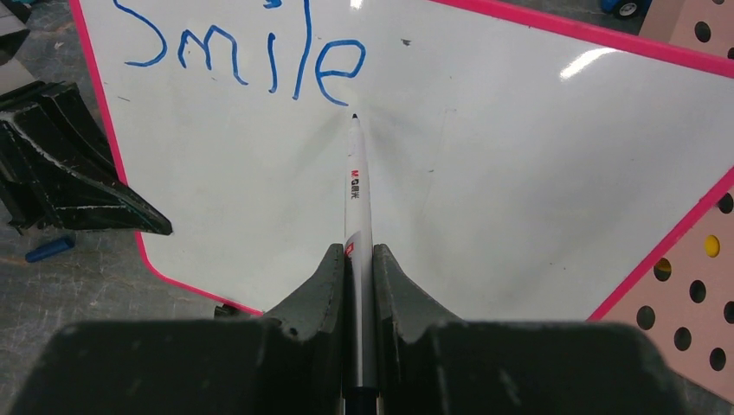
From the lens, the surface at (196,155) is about 24.6 centimetres away.
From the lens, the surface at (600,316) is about 23.1 centimetres away.
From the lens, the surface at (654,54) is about 14.9 centimetres away.
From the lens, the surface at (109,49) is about 21.7 centimetres away.
